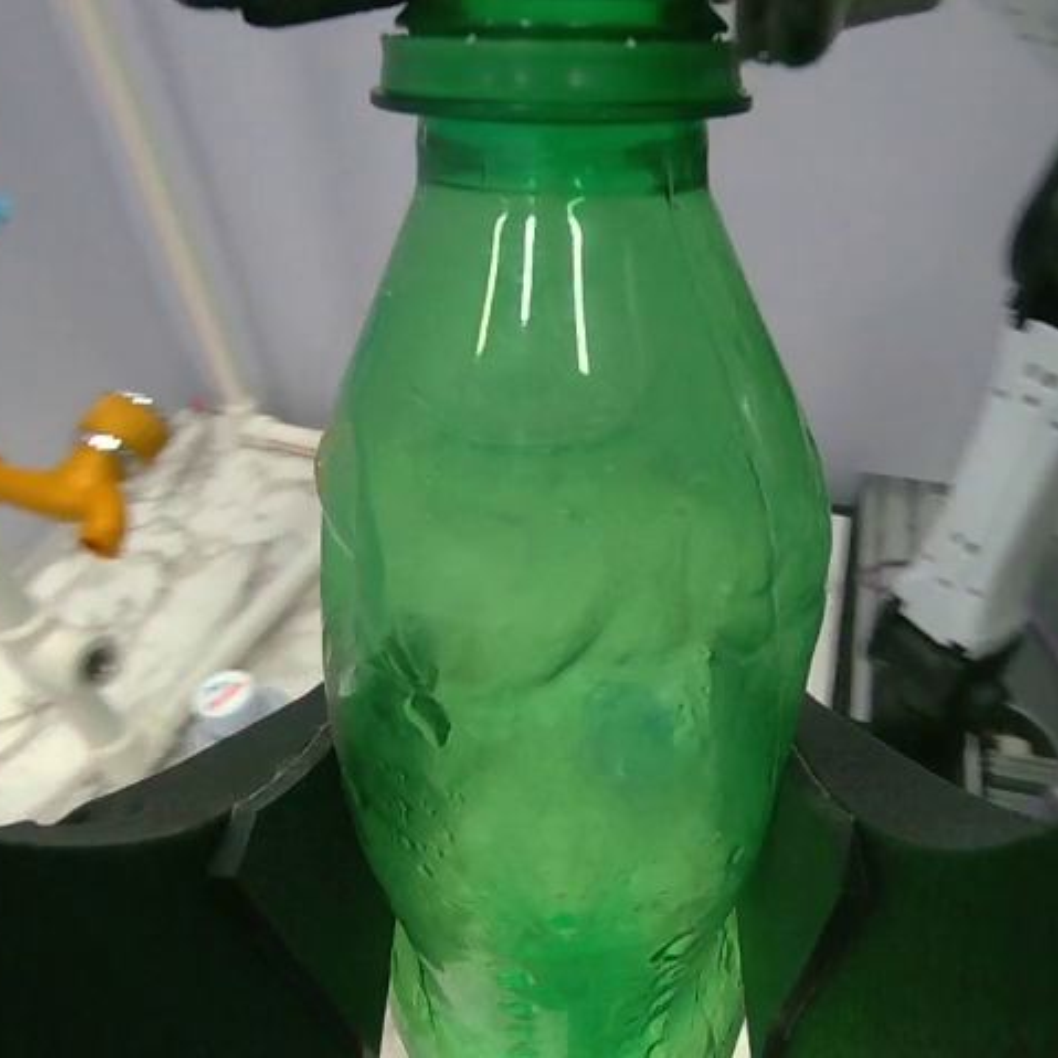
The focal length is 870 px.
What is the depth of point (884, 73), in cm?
62.2
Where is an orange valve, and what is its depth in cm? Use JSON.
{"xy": [85, 460], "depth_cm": 39.6}
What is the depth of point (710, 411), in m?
0.075
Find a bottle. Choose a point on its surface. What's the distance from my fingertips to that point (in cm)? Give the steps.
Where the fingertips would meet: pixel (571, 648), depth ≈ 14.9 cm
Bottle: pixel (570, 551), depth ≈ 7.3 cm
Ahead = object depth - fingertip depth = 7.3 - 14.9 = -7.6 cm
Right of the fingertips ≈ 0.3 cm
Down from the fingertips ≈ -1.8 cm
Straight-line distance = sqrt(ahead^2 + right^2 + down^2) = sqrt((-7.6)^2 + 0.3^2 + (-1.8)^2) = 7.8 cm
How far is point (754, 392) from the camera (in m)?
0.079
